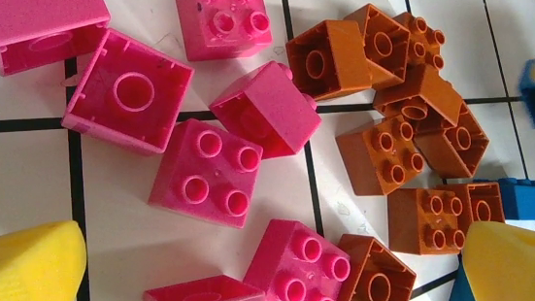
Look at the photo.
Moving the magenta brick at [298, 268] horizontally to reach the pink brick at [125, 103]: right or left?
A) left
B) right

A

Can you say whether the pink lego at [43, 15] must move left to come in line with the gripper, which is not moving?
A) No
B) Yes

A

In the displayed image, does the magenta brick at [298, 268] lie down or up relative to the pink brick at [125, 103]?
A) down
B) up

A

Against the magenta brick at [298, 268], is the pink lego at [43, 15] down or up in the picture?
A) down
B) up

B

